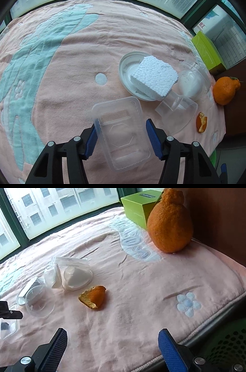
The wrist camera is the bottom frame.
Q: nearer the camera? the green box near (139, 206) or the peel near (93, 297)
Tell me briefly.
A: The peel, by the look of it.
Q: Test: the peel near (93, 297) width greater than 0.08m? Yes or no?
A: No.
